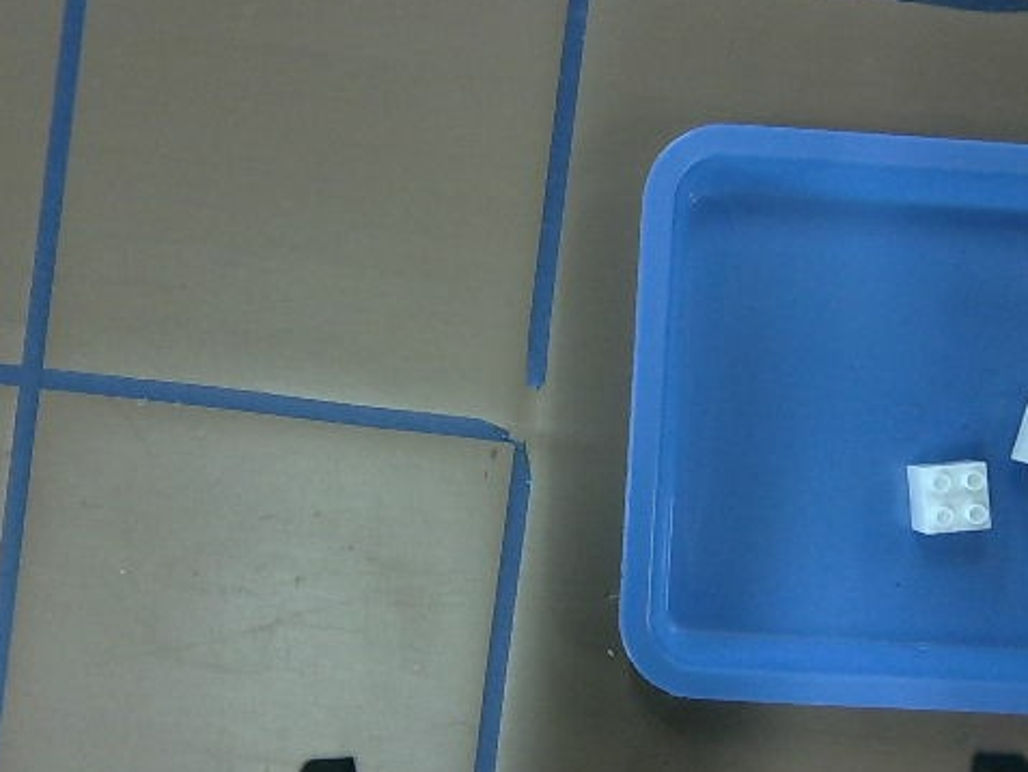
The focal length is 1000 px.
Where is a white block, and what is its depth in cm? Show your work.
Position in the image: (947, 494)
Edge pixels: (911, 500), (988, 494)
Apparent span = √((988 − 911)² + (500 − 494)²) = 77 px
Physical span ≈ 3.7 cm
Depth = focal length × physical span / apparent span = 1000 × 3.7 / 77 = 48.1 cm
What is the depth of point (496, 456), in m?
0.49
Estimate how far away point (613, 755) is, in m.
0.49
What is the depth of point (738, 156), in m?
0.46
